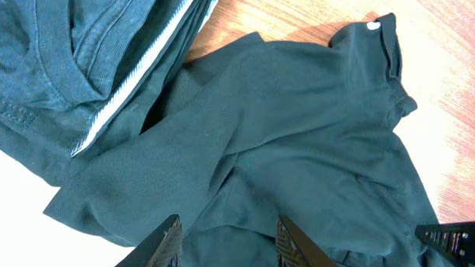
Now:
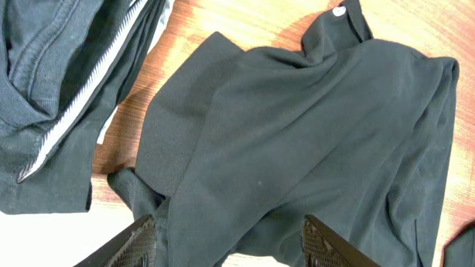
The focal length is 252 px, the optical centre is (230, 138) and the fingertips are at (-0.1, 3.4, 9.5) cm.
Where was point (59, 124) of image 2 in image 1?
[109, 105]
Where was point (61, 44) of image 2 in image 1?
[122, 26]
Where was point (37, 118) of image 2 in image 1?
[92, 96]
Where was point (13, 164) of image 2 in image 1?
[67, 139]
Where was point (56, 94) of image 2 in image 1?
[111, 75]
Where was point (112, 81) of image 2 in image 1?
[160, 67]
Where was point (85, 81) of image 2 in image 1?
[135, 65]
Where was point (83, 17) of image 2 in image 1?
[144, 2]
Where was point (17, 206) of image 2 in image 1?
[64, 179]
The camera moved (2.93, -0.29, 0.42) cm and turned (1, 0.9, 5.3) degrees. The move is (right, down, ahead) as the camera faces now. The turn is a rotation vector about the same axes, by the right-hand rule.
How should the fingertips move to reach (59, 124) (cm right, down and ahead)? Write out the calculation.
Match in image 1: (109, 105)
Lens distortion: small
Without the rotation = (109, 105) rotated by (-1, -0.9, -5.3) degrees = (102, 121)
Parallax in x = 102 - 59 = 43 px
Pixels from centre = 102 - 230 = -128 px
Depth = (focal length × move right - pixels from centre × move ahead) / parallax = (252 × 2.93 - (-128) × 0.42) / 43 = (738.36 - (-53.76)) / 43 = 792.12 / 43 = 18.4 cm
Right of the camera = (x - centre x) × depth / focal length = (59 - 230) × 18.4 / 252 = -12.5 cm
Down from the camera = (y - centre y) × depth / focal length = (124 - 138) × 18.4 / 252 = -1.0 cm
Offset = (right, down, depth) - fingertips = (-12.5, -1.0, 18.4) - (-0.1, 3.4, 9.5) = (-12.4, -4.4, 8.9) cm
Would closing now pinch that exact spot? no
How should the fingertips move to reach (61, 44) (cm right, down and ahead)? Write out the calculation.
Match in image 1: (122, 26)
Lens distortion: small
Without the rotation = (122, 26) rotated by (-1, -0.9, -5.3) degrees = (108, 41)
Parallax in x = 108 - 61 = 47 px
Pixels from centre = 108 - 230 = -122 px
Depth = (focal length × move right - pixels from centre × move ahead) / parallax = (252 × 2.93 - (-122) × 0.42) / 47 = (738.36 - (-51.24)) / 47 = 789.6 / 47 = 16.8 cm
Right of the camera ≈ -11.5 cm
Down from the camera ≈ -6.4 cm
Offset = (right, down, depth) - fingertips = (-11.5, -6.4, 16.8) - (-0.1, 3.4, 9.5) = (-11.4, -9.8, 7.3) cm
Would closing now pinch that exact spot? no
